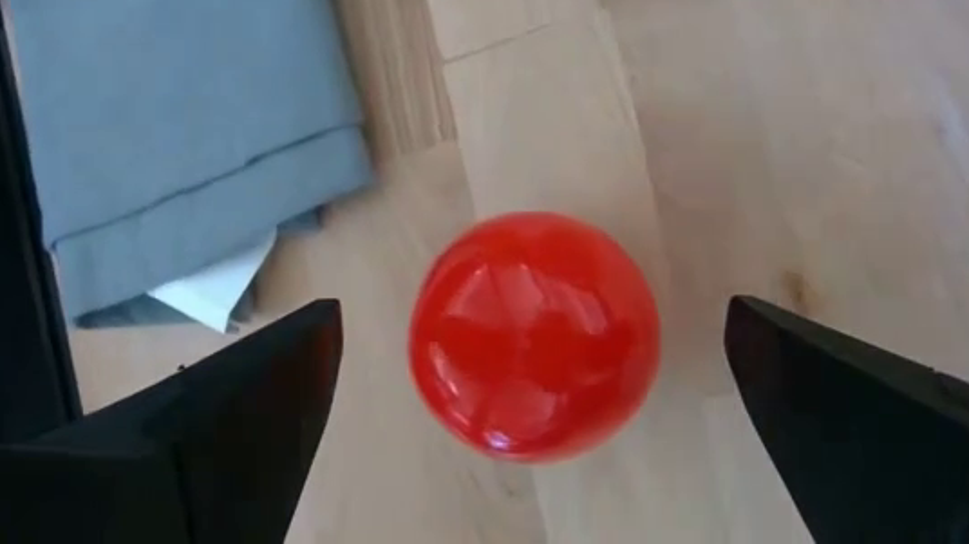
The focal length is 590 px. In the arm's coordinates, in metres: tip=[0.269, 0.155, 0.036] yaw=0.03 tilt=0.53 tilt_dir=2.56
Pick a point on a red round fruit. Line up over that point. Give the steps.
Red round fruit: pixel (536, 315)
Spot straight below the gripper: (544, 311)
Gap right in the image: about -0.001 m
Gap up in the image: about -0.001 m
Image right, in the arm's axes = (cos(yaw), sin(yaw)) = (cos(0.03), sin(0.03)) = (1.000, 0.030)
Image up, in the arm's axes = (-sin(yaw), cos(yaw)) = (-0.030, 1.000)
Move = gap right * image right + gap up * image up = -0.001 * (1.000, 0.030) + (-0.001) * (-0.030, 1.000) = (-0.001, -0.001) m
Goal = tip + move = (0.269, 0.155) + (-0.001, -0.001) = (0.268, 0.154) m
Distance to move = sqrt((-0.001)^2 + (-0.001)^2) = 0.001 m
Lined up before the move (within 0.02 m)? 0.001 < 0.02, so yes
